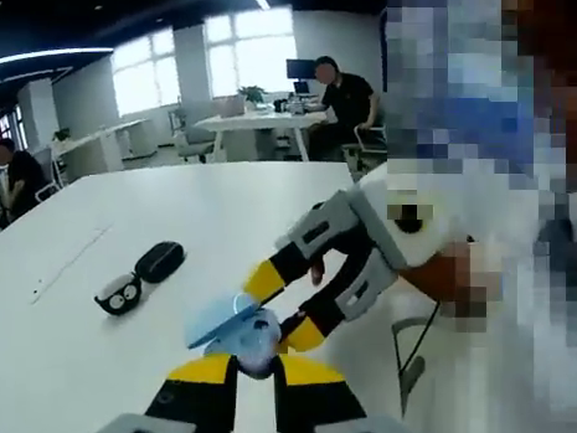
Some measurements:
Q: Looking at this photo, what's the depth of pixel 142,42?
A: 370.1 centimetres from the camera.
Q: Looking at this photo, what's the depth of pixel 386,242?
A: 18.6 centimetres from the camera.
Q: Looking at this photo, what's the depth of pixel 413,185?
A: 15.6 centimetres from the camera.
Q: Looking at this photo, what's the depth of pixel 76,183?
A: 89.0 centimetres from the camera.
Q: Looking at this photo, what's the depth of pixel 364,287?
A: 18.4 centimetres from the camera.
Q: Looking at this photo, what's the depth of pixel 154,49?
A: 379.0 centimetres from the camera.
